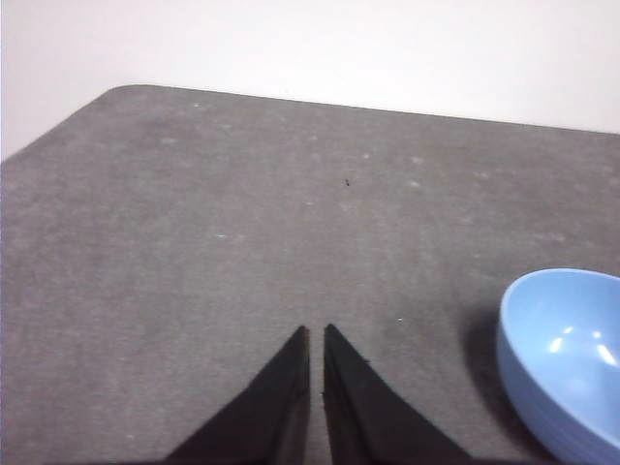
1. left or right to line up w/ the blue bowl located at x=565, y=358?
right
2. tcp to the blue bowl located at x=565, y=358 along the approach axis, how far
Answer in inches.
about 5.3 inches
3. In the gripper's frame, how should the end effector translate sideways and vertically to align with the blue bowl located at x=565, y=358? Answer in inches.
right by 6.2 inches; down by 4.1 inches
